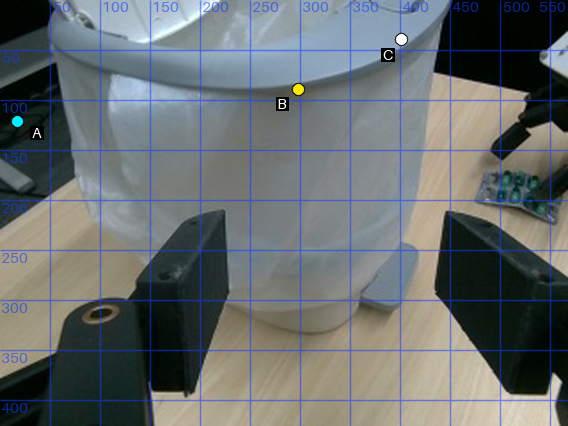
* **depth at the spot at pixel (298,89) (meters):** 0.147
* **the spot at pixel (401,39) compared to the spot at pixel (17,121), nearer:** spot at pixel (401,39)
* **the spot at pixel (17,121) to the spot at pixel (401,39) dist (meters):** 2.313
